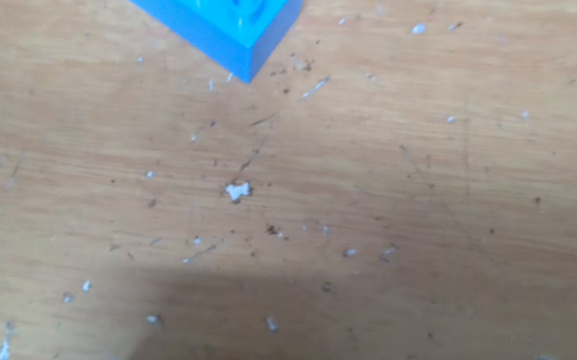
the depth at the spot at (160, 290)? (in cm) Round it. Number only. 10
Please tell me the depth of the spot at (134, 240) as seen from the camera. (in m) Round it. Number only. 0.10
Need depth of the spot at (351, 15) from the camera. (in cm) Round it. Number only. 13
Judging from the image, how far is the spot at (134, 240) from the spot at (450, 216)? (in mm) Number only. 98
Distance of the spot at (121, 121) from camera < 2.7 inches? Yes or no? No.
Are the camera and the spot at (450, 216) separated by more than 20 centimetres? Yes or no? No.
